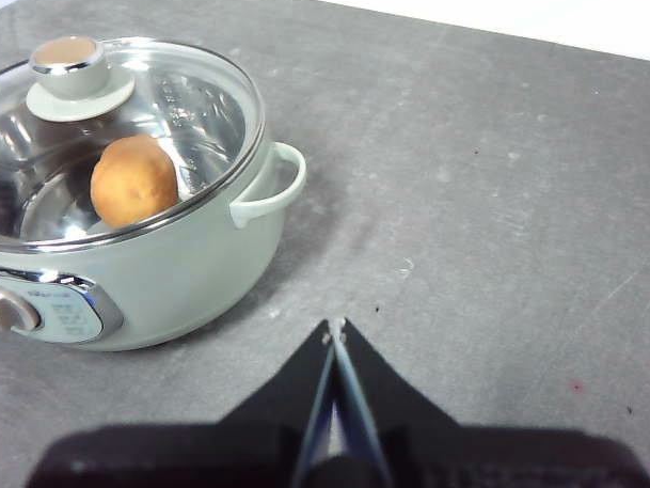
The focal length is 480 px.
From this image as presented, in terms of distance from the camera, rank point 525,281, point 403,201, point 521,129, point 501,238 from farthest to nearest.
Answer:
1. point 521,129
2. point 403,201
3. point 501,238
4. point 525,281

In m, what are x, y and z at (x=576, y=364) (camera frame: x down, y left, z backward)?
(0.093, -0.193, -0.368)

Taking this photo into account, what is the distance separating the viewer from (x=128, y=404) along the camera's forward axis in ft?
1.177

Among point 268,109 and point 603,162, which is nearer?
point 603,162

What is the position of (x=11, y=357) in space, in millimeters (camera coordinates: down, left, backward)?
(89, 247, -386)

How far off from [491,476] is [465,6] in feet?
2.576

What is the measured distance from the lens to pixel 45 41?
723 millimetres

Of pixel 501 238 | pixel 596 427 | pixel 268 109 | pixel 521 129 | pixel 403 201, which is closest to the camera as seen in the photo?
pixel 596 427

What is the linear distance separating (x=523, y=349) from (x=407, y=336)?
91mm

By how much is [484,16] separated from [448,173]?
1.136ft

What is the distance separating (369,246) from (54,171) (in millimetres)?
285

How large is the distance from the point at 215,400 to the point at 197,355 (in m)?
0.042

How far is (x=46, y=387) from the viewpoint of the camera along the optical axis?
0.369 metres

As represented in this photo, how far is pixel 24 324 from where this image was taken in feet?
1.028

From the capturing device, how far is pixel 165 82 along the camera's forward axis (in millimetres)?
423

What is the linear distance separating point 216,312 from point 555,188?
14.19 inches

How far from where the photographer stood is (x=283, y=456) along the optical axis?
2.40 inches

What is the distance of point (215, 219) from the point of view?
316 millimetres

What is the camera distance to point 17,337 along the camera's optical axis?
397 mm

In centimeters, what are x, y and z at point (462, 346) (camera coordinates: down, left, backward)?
(8.1, -10.9, -38.1)

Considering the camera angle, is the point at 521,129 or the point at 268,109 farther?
the point at 268,109

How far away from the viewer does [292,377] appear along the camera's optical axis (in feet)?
0.312

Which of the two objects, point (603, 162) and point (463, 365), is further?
point (603, 162)
